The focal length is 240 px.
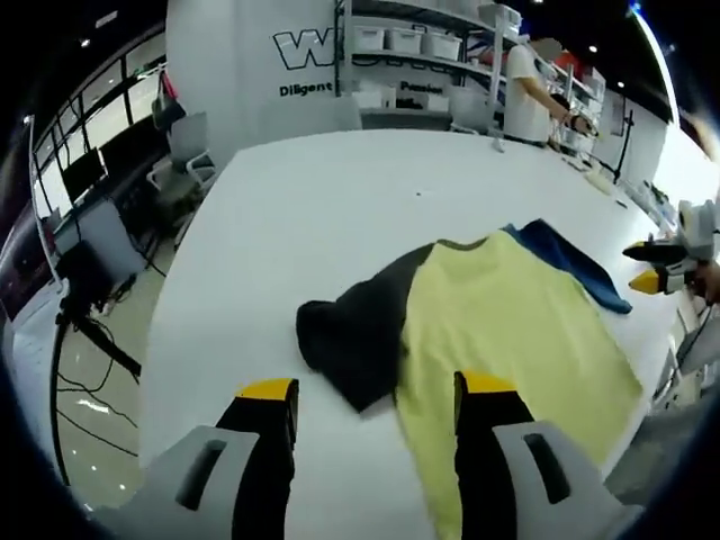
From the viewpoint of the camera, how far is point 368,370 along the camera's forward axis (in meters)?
0.193

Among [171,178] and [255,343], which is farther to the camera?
[171,178]

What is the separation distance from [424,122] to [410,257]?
2.257 m

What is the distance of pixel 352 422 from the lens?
180 millimetres

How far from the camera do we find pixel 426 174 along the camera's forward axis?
53.4 cm

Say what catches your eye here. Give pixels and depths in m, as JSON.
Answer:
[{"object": "garment", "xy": [495, 325], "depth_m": 0.241}]

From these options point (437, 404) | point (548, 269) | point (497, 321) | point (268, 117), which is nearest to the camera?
point (437, 404)

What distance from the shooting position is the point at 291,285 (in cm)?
29.1

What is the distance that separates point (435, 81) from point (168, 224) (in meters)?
3.202

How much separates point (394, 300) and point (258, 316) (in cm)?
15.8

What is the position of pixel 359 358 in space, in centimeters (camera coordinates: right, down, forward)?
(-0.5, 7.8, 20.0)

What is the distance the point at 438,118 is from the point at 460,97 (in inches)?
13.49

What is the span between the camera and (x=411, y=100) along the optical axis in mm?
1764

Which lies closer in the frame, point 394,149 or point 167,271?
point 394,149

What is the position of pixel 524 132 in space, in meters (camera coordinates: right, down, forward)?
(0.970, -0.837, 1.024)

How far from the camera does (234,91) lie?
148.4 centimetres

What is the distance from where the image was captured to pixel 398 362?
200 mm

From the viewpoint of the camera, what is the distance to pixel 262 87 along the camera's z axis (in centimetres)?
166.3
